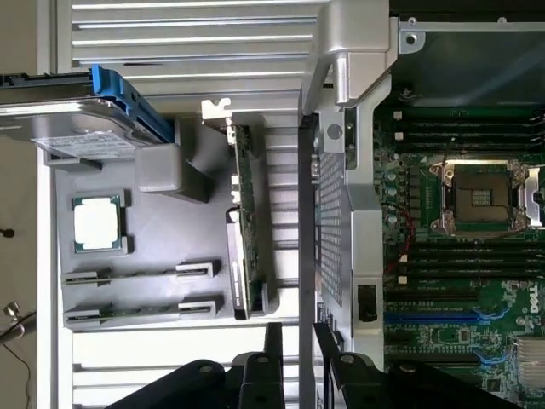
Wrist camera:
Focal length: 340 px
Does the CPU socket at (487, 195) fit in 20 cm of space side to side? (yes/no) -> yes
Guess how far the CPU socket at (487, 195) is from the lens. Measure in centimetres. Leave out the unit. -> 32.9
